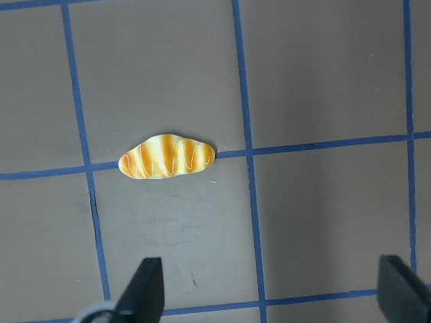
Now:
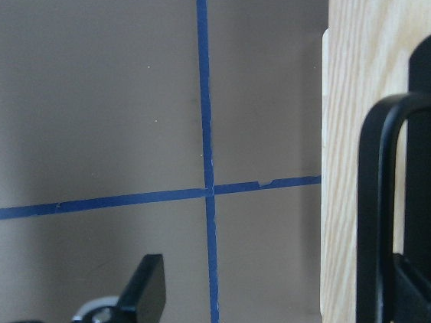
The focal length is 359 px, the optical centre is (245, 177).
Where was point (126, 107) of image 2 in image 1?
[358, 81]
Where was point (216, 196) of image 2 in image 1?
[415, 140]
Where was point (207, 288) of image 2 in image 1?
[407, 207]
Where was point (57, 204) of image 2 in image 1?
[316, 143]
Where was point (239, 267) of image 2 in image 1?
out of view
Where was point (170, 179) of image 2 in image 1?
[384, 128]
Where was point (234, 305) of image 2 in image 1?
[427, 223]
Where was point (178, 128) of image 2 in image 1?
[390, 93]
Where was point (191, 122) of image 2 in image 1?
[399, 89]
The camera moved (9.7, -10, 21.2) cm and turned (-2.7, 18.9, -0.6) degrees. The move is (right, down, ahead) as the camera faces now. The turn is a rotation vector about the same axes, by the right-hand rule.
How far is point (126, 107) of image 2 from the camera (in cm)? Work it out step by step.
In image 1: (358, 81)
Lens distortion: small
Corrected for the turn = (358, 81) rotated by (2.7, -18.9, 0.6) degrees = (238, 68)
Disparity in x = 238 - 126 = 112 px
Pixels from centre = 238 - 245 = -7 px
Depth = (focal length * move right - pixels from centre * move ahead) / disparity = (359 * 9.7 - (-7) * 21.2) / 112 = (3482.3 - (-148.4)) / 112 = 3630.7 / 112 = 32.4 cm
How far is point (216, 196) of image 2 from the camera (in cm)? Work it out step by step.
In image 1: (415, 140)
Lens distortion: small
Corrected for the turn = (415, 140) rotated by (2.7, -18.9, 0.6) degrees = (286, 128)
Disparity in x = 286 - 216 = 70 px
Pixels from centre = 286 - 245 = 41 px
Depth = (focal length * move right - pixels from centre * move ahead) / disparity = (359 * 9.7 - 41 * 21.2) / 70 = (3482.3 - 869.2) / 70 = 2613.1 / 70 = 37.3 cm
